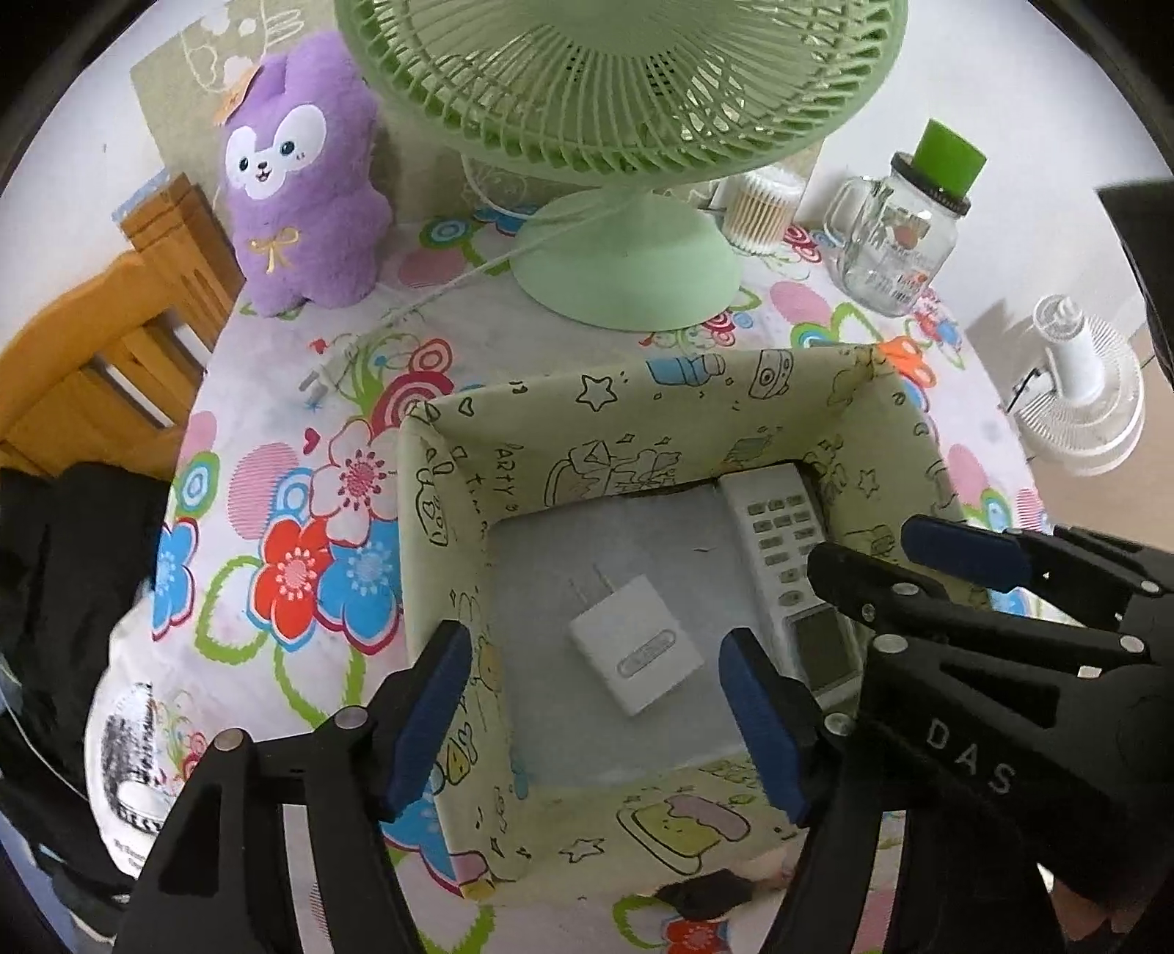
Hey, could you tell me where the purple plush sits relative to the gripper camera? Give me x, y, z in inches, with the axes defined as x right, y up, z backward.
=> (-7.2, 8.1, -7.7)
Report the vector from the camera to the green desk fan as three numbers in inches, with axes x right, y up, z backward.
=> (0.9, 6.4, -10.7)
Report the vector from the camera to the white charger as three numbers in inches, with axes x right, y up, z backward.
=> (0.7, -2.1, -6.7)
